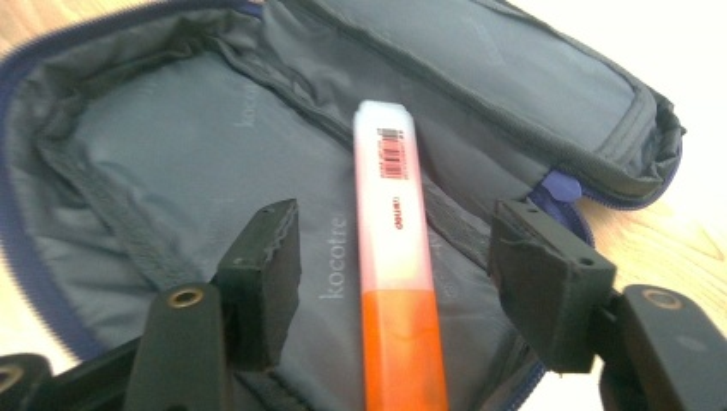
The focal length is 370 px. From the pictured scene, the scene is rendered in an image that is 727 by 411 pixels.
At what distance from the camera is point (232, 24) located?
0.616ft

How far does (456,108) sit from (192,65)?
132mm

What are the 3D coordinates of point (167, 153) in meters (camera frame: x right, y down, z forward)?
(-0.086, -0.023, 0.164)

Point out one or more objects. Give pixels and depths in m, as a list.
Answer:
- orange highlighter (393,257): 0.130 m

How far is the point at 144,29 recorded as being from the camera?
0.17m

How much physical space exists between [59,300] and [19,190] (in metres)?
0.05

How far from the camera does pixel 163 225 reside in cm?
14.9

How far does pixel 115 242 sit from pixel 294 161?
76 mm

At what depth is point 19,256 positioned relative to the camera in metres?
0.12

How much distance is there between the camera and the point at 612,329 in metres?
0.07

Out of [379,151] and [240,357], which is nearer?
[240,357]

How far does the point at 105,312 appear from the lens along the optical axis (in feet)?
0.39

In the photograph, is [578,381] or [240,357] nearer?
[240,357]

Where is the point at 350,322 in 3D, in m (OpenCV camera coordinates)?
(-0.004, 0.043, 0.136)

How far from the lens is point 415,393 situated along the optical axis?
112mm

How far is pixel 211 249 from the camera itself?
0.477 feet

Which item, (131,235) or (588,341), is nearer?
(588,341)

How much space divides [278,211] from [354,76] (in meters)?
0.10
